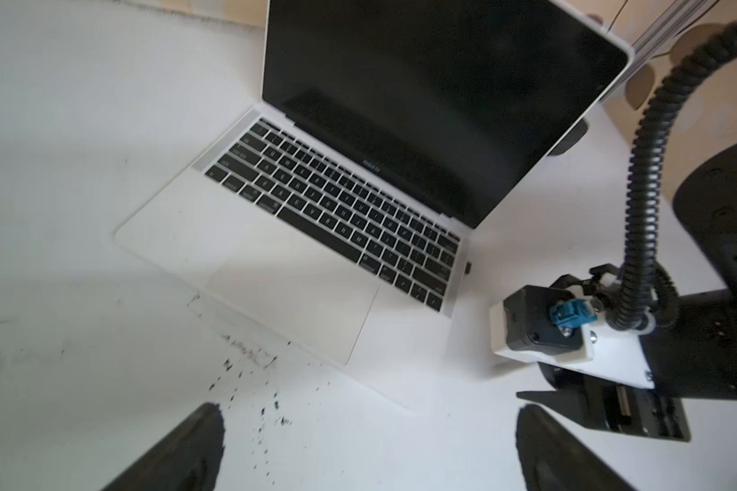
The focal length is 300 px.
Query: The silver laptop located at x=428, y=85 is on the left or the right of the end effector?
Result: right
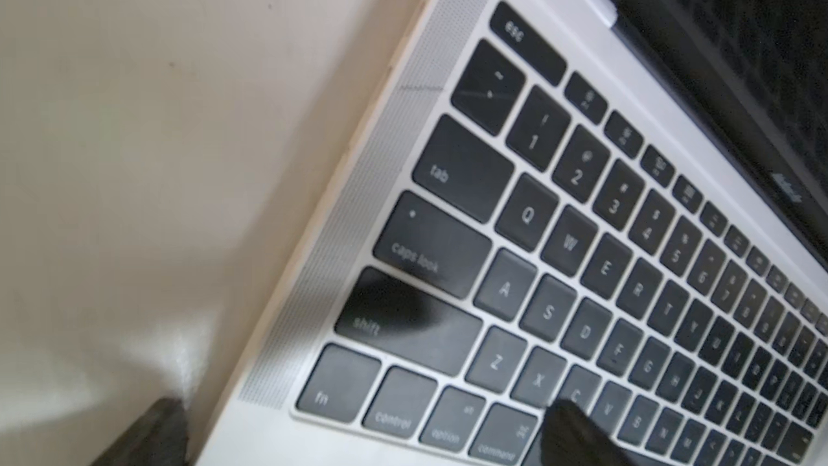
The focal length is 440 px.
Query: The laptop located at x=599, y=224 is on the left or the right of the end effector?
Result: right
